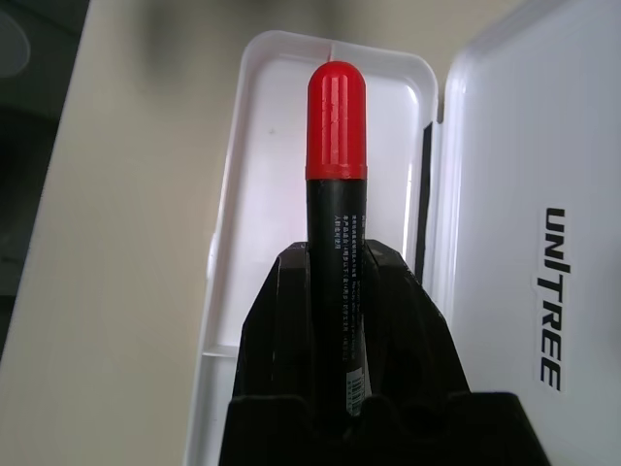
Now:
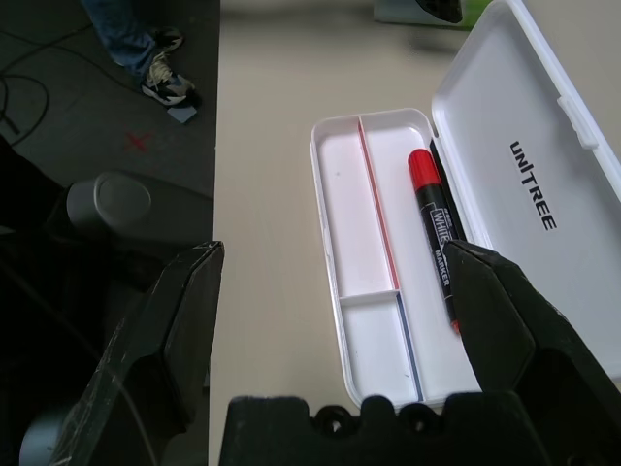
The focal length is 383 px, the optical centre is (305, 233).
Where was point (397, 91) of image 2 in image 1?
[410, 12]
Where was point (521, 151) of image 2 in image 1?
[561, 232]
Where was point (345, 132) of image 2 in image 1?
[305, 59]
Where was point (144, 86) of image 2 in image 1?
out of view
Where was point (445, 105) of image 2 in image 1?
[472, 73]
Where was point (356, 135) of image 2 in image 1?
hidden
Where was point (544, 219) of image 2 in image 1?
[546, 364]
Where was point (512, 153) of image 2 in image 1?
[545, 225]
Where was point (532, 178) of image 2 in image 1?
[558, 287]
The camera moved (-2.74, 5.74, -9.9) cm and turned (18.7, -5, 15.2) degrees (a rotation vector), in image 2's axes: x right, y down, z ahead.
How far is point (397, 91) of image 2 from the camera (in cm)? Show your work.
Same point in image 1: (410, 12)
Lens distortion: small
Corrected for the turn = (410, 12) rotated by (-18.7, 5, -15.2) degrees = (391, 132)
Parallax in y = 132 - 91 = 41 px
Pixels from centre = 132 - 233 = -101 px
Depth = (focal length * move down - pixels from centre * move ahead) / parallax = (383 * 5.74 - (-101) * (-9.9)) / 41 = (2198.42 - 999.9) / 41 = 1198.52 / 41 = 29.2 cm
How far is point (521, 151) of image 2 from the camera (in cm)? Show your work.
Same point in image 1: (561, 232)
Lens distortion: small
Corrected for the turn = (561, 232) rotated by (-18.7, 5, -15.2) degrees = (626, 284)
Parallax in y = 284 - 151 = 133 px
Pixels from centre = 284 - 233 = 51 px
Depth = (focal length * move down - pixels from centre * move ahead) / parallax = (383 * 5.74 - 51 * (-9.9)) / 133 = (2198.42 - (-504.9)) / 133 = 2703.32 / 133 = 20.3 cm
